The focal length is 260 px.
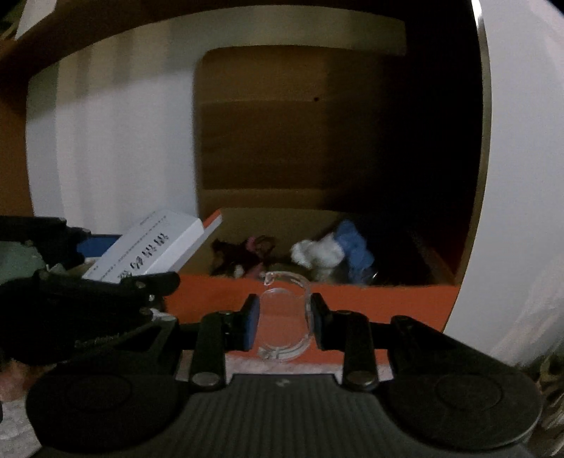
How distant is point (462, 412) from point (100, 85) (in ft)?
1.926

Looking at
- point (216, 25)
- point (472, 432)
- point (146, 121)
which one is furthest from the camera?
point (146, 121)

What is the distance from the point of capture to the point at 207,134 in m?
0.371

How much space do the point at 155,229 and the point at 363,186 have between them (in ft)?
1.031

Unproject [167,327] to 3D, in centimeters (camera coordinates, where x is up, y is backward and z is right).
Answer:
(-3.0, -8.3, -4.1)

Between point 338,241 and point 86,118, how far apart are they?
1.678 feet

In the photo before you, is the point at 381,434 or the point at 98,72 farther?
the point at 98,72

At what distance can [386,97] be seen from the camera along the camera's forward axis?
13.54 inches

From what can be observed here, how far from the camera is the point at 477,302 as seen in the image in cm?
50.9

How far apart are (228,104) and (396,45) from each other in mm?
296

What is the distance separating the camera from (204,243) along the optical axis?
0.359 meters

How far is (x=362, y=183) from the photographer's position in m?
0.398

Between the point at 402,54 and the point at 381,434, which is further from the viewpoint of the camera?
the point at 402,54

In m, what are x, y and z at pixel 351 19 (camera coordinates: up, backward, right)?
(0.360, -0.308, 0.108)

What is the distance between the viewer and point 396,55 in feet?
1.078

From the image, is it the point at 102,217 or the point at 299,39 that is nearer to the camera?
the point at 299,39

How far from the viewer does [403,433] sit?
1.45 inches

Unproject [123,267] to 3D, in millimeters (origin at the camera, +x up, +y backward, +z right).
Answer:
(-20, -169, -119)

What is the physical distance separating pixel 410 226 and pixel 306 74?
0.271 m

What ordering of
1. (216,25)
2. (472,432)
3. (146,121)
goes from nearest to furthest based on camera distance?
(472,432), (216,25), (146,121)

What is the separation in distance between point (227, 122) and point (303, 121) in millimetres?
113

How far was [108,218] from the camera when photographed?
0.441m

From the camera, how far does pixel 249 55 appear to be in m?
0.322
